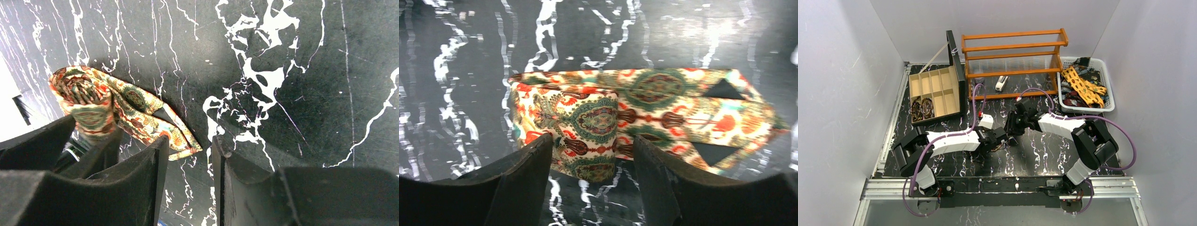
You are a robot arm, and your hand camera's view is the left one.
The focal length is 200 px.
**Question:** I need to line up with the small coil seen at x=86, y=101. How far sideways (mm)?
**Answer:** My estimate is 124 mm left.

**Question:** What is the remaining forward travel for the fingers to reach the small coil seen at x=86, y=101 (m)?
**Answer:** It's 0.085 m.

